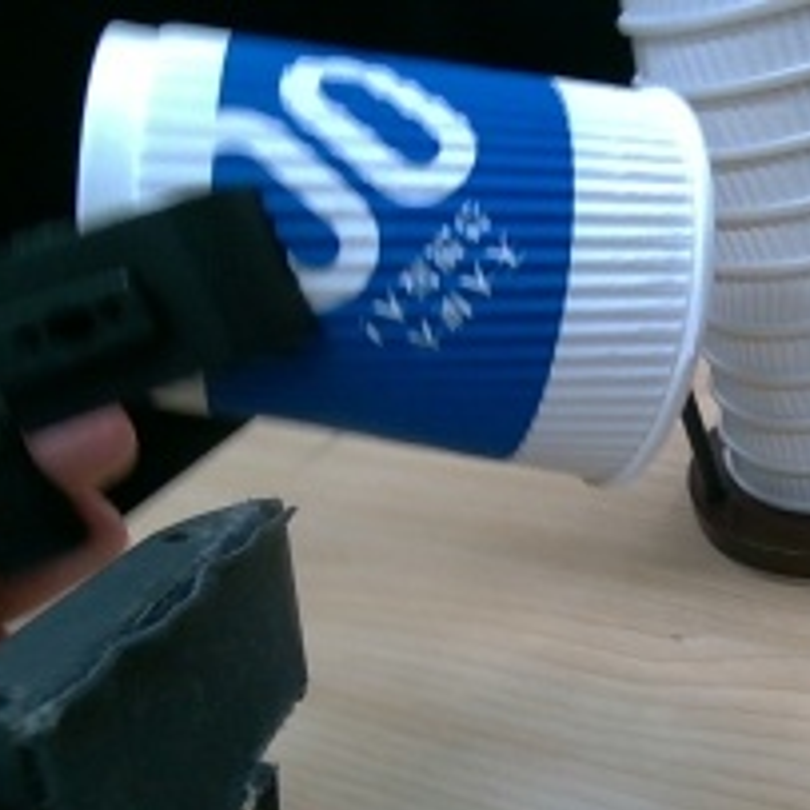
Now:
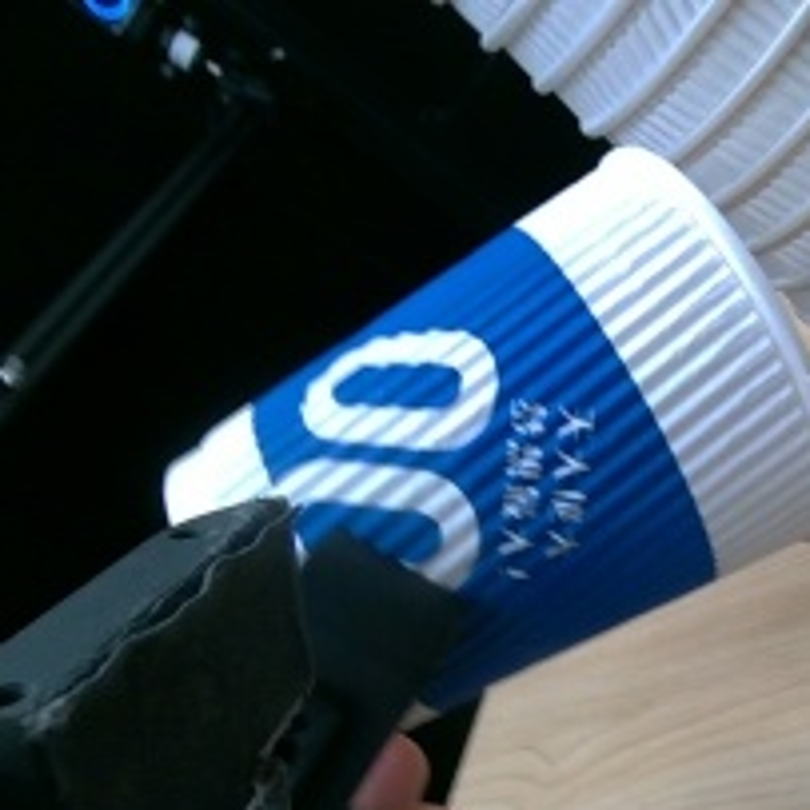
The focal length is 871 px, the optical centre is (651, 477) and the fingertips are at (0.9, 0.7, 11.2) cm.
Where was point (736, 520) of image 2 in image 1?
[564, 418]
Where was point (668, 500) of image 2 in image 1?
[529, 364]
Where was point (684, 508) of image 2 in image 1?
[535, 379]
